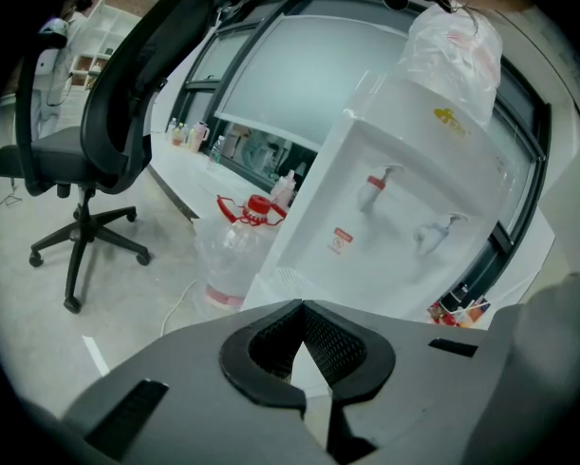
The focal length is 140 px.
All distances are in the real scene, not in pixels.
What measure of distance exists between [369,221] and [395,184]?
69mm

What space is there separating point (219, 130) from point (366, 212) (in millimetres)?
1542

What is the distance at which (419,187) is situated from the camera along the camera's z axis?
0.534 feet

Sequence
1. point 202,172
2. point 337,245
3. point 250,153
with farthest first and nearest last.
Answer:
point 250,153, point 202,172, point 337,245

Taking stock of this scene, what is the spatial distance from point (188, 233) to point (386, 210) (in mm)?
1017

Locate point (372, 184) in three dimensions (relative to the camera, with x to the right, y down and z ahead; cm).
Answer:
(10.1, -5.9, 15.6)

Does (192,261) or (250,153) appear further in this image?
(250,153)

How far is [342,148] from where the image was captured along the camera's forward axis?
181mm

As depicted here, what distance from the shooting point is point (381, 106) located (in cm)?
13.4

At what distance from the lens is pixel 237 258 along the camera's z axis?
345 mm

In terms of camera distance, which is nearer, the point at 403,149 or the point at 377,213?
the point at 403,149

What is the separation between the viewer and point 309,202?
21.9cm

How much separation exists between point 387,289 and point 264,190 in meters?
0.90

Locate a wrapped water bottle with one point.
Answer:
(233, 254)

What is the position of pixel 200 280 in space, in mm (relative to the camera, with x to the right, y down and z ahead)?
(-292, 158, 419)

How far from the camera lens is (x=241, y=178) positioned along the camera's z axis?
0.97m

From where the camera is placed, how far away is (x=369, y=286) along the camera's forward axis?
23.0 centimetres

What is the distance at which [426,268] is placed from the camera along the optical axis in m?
0.17
